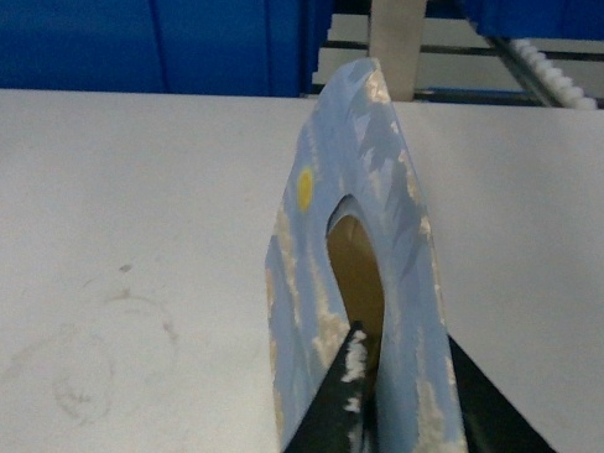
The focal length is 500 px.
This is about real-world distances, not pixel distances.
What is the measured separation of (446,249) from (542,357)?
83mm

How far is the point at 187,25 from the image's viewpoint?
17.47 inches

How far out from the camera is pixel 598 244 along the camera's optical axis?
0.289 meters

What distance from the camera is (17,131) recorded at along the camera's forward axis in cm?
39.2

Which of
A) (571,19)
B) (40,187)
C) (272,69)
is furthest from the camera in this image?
(571,19)

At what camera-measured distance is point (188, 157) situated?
362mm

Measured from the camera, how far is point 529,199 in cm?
31.9

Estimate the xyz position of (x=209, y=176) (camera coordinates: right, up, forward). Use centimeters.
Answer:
(-6.2, 3.5, 34.7)

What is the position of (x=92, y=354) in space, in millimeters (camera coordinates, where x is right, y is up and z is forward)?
(-102, -63, 253)

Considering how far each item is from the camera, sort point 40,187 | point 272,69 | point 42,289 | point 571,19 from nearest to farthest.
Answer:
point 42,289 < point 40,187 < point 272,69 < point 571,19

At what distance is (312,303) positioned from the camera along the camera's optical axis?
0.437 feet

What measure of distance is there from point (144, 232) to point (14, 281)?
0.072 metres

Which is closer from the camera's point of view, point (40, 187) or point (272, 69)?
point (40, 187)

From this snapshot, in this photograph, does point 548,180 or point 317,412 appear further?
point 548,180

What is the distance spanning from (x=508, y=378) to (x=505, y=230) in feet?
0.333

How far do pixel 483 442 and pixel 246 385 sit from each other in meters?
0.185

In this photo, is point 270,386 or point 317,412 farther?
point 270,386

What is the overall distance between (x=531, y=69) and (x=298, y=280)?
0.634 m

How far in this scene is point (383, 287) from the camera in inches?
3.64

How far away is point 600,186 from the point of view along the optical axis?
32.4 centimetres

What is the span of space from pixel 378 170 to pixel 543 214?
10.03 inches

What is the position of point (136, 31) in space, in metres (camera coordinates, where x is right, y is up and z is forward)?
(-0.145, 0.173, 0.452)

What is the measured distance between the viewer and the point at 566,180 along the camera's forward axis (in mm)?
329
